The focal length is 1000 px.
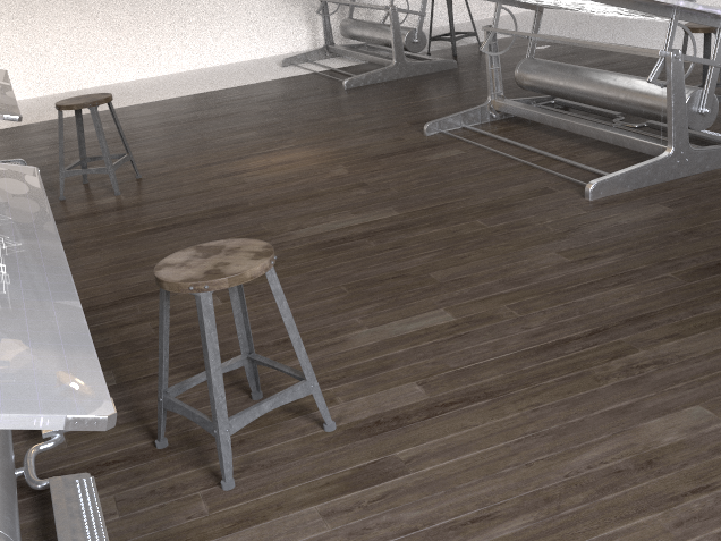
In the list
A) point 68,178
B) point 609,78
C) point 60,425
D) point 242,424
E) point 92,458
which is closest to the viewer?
point 60,425

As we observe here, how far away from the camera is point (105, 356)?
343 centimetres

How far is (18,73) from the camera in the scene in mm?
9315

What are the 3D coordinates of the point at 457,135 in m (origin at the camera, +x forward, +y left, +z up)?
(5.79, -0.56, 0.78)

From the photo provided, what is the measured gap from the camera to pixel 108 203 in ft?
17.5

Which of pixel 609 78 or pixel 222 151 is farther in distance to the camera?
pixel 222 151

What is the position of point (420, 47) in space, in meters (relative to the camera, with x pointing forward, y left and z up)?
(7.94, -0.48, 1.79)

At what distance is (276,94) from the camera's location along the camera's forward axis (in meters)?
7.88

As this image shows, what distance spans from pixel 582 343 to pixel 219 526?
125 cm

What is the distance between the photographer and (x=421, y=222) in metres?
4.35

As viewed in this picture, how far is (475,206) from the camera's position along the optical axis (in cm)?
447

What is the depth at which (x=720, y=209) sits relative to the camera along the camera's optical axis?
4028mm

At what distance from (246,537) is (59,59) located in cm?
794

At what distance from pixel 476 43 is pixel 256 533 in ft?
24.3

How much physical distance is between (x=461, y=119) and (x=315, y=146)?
0.89 m

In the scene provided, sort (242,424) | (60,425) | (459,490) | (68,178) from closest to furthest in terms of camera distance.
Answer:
(60,425) → (459,490) → (242,424) → (68,178)

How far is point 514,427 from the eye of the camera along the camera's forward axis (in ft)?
8.72

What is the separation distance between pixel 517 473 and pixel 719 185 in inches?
93.0

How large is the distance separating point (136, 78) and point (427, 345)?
23.8 ft

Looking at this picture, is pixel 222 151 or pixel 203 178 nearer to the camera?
pixel 203 178

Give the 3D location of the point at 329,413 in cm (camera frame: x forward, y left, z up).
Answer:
(276, 8, -38)

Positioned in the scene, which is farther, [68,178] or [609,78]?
[68,178]

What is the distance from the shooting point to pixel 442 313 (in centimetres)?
340
